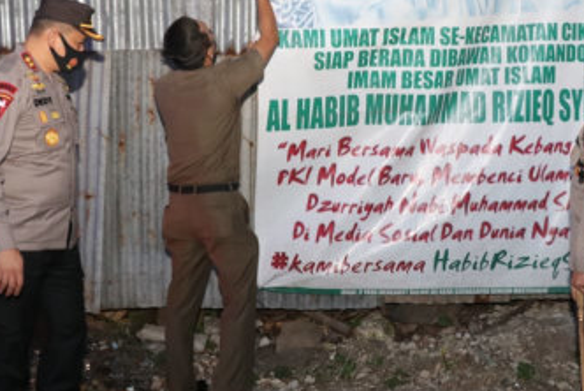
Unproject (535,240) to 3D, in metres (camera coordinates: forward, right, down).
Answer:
(5.78, 1.43, 0.26)

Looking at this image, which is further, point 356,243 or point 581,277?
point 356,243

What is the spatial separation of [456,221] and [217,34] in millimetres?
1761

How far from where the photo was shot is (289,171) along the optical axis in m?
5.73

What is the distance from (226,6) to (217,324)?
76.7 inches

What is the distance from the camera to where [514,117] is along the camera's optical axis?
566 centimetres

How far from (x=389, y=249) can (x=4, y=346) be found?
90.5 inches

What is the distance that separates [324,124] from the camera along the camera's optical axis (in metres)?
5.68

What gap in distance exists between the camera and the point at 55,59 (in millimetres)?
4572

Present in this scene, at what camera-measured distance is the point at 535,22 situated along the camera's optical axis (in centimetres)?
559

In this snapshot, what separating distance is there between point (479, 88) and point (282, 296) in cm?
168

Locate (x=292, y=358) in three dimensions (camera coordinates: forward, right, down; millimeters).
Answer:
(5985, 8, 966)

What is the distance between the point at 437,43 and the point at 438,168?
718 mm

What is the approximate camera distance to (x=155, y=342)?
613cm

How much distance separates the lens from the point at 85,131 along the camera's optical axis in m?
5.89

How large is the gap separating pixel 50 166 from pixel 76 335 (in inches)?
31.7

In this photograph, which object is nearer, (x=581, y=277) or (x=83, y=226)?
(x=581, y=277)

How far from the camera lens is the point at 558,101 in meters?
5.64

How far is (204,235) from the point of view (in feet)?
17.2

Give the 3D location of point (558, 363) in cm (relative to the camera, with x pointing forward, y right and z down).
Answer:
(580, 156, 98)

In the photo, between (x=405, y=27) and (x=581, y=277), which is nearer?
(x=581, y=277)
